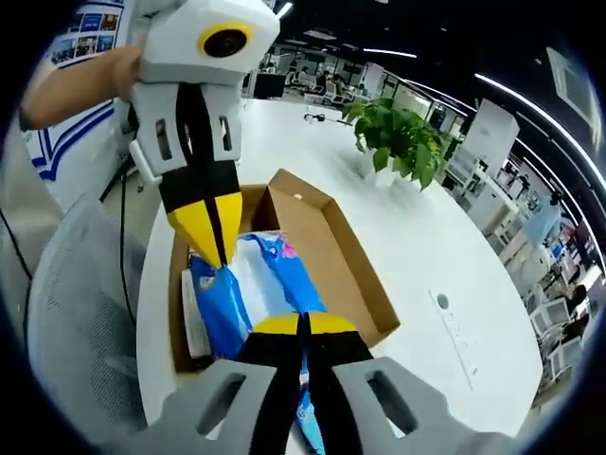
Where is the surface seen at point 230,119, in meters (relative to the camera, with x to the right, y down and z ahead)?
(-0.052, -0.073, 0.120)

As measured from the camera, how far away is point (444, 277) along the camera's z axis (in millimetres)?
409

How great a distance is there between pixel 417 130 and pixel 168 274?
0.676m

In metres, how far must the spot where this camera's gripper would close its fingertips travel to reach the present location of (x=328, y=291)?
0.139

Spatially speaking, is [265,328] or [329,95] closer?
[265,328]

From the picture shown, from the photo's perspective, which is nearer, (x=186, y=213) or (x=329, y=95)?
(x=186, y=213)

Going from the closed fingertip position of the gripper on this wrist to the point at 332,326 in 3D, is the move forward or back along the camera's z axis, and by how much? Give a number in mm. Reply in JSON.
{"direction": "back", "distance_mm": 42}

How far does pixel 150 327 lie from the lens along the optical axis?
202 mm

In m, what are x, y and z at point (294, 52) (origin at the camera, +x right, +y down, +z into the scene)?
(-0.272, -5.219, 4.420)

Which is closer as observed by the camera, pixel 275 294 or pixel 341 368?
pixel 341 368

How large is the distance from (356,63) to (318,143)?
6.241 metres

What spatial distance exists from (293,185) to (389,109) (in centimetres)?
36.1

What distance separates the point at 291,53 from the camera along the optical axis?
174.22 inches

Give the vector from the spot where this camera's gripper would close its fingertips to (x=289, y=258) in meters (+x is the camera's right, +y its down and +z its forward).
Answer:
(-0.023, -0.029, 0.025)

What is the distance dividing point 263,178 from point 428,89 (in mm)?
6540

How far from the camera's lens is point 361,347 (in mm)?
66

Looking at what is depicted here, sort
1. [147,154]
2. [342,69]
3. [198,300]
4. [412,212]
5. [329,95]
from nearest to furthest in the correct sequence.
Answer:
[147,154]
[198,300]
[412,212]
[329,95]
[342,69]

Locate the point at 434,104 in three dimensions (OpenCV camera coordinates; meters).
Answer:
(3.913, -3.576, 4.247)

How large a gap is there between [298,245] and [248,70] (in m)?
0.232

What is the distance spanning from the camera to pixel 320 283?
0.855 ft

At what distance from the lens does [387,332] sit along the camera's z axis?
24.5 centimetres

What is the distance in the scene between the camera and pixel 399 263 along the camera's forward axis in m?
0.411

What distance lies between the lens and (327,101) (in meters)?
4.301

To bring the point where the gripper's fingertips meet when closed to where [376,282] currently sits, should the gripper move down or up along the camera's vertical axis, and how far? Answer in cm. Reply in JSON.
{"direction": "down", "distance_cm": 4.4}

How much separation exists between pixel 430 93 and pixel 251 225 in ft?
22.161

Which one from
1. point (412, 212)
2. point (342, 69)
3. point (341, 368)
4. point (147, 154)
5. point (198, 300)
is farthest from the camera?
point (342, 69)

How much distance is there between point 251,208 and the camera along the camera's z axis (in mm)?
378
